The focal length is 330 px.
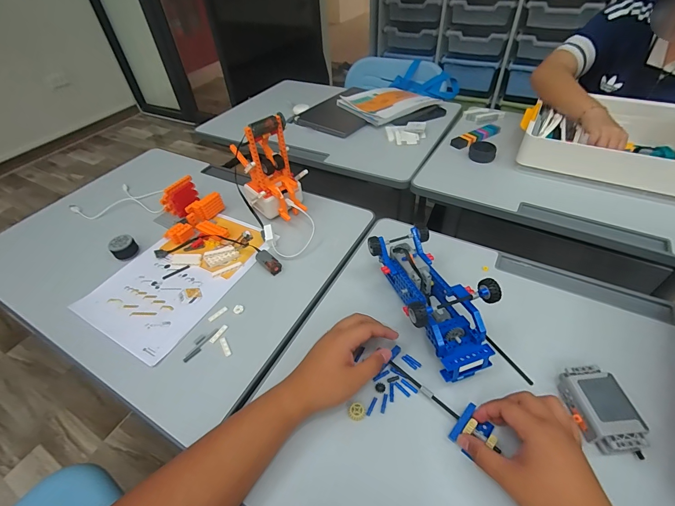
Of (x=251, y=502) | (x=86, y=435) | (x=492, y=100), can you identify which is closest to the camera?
(x=251, y=502)

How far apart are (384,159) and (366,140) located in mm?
91

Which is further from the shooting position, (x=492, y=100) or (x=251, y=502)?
(x=492, y=100)

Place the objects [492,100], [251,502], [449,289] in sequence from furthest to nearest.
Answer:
[492,100] → [449,289] → [251,502]

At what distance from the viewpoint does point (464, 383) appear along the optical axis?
0.41 m

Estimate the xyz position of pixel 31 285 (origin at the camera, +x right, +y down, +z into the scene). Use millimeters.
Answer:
(-721, 77, 775)

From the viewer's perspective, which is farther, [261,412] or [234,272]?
[234,272]

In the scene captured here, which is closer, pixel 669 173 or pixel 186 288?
pixel 186 288

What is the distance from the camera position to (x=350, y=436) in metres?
0.39

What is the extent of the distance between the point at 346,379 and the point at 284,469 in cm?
11.9

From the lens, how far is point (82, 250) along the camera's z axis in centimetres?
79.2

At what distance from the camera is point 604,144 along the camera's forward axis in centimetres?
66.2

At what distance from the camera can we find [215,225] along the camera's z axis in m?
0.67

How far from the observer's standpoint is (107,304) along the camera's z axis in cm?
54.8

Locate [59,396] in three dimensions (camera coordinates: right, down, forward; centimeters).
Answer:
(-94.4, 49.0, 111.9)

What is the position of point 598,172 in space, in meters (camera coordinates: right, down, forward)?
(0.547, -0.169, 0.689)

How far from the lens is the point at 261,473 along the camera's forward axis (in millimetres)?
353

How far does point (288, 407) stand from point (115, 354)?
0.30 meters

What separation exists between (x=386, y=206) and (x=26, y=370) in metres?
1.44

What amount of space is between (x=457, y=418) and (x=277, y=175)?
1.622 feet

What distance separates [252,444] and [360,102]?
3.128 feet

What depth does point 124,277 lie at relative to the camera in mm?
584

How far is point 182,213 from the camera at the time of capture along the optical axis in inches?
27.11
